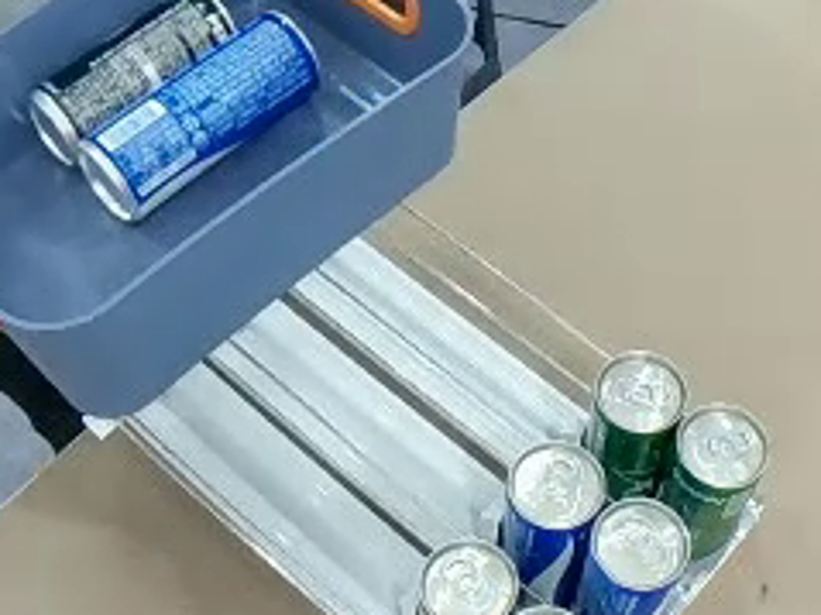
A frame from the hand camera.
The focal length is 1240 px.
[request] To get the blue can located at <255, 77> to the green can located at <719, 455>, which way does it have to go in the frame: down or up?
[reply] Down.
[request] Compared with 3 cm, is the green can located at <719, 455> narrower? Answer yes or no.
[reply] No.
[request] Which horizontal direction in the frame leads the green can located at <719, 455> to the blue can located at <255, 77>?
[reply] Left.
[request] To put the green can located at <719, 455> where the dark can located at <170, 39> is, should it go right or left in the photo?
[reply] Left.
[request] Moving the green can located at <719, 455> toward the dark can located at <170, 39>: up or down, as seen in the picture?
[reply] Up.
